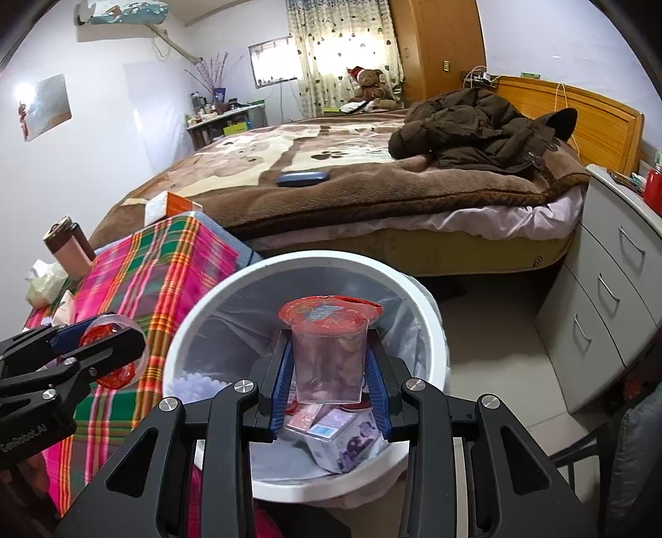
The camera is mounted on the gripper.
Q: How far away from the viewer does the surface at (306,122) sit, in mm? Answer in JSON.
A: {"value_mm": 1521}
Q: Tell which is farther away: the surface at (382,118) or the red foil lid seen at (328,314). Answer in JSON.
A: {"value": "surface at (382,118)"}
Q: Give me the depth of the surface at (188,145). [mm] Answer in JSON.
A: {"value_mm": 2043}
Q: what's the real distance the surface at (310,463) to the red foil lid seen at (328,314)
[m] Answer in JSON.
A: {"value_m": 0.21}
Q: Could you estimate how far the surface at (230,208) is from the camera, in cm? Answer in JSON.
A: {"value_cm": 57}
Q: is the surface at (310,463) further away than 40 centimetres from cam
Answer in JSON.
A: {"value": false}
